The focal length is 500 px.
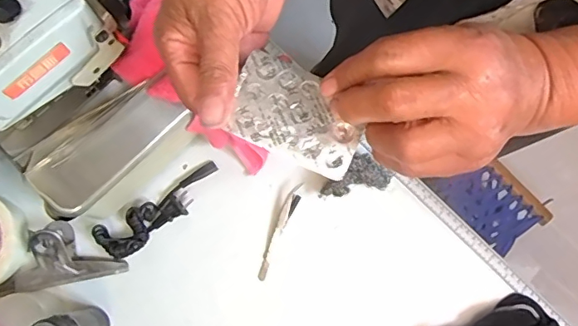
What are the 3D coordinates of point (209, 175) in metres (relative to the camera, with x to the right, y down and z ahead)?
(-0.094, 0.014, 0.595)

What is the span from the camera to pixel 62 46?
390mm

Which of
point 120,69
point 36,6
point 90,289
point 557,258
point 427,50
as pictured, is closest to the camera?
point 427,50

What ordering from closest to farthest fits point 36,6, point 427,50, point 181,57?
point 427,50 < point 181,57 < point 36,6

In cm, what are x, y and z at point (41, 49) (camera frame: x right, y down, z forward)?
(-18.5, -8.5, 37.6)

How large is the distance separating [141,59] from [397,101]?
324 millimetres

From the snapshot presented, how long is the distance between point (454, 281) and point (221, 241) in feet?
0.896

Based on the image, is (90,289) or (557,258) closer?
(90,289)

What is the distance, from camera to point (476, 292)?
1.879 feet

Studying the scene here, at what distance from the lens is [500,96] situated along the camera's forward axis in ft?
0.870

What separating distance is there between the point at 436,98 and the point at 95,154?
357mm

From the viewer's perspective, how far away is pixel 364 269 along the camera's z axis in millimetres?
586

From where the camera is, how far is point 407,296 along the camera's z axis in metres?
0.576

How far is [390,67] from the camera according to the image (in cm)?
27.0

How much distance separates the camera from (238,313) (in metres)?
0.574

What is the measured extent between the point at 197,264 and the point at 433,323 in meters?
0.275

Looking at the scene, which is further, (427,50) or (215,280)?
(215,280)

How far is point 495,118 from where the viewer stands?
0.270 m

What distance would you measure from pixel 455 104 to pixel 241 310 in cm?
39.6

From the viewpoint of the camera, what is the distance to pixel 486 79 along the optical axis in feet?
0.859

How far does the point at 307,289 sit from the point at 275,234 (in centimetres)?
7.4

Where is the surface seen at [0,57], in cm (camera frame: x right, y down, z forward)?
(-21.0, -7.6, 36.6)

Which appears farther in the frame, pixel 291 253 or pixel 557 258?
pixel 557 258
